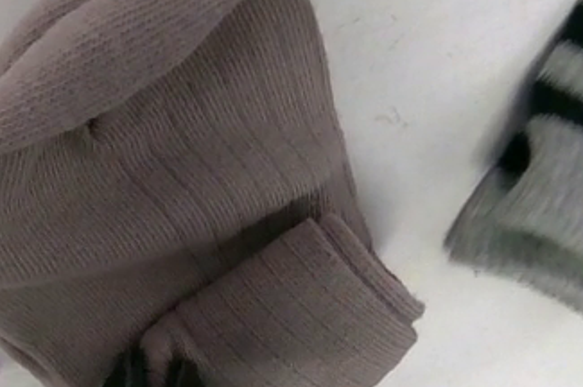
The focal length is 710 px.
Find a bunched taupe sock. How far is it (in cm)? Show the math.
Pixel: (160, 197)
Opposite edges: (18, 31), (373, 386)
Size in pixels = sqrt((373 - 18)^2 + (386 - 31)^2) = 502 px
Actual size: about 10.0 cm
Depth = focal length * actual size / size in pixels = 710 * 10.0 / 502 = 14.1 cm
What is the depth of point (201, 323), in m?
0.144
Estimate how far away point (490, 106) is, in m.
0.168
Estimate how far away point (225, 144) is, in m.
0.131
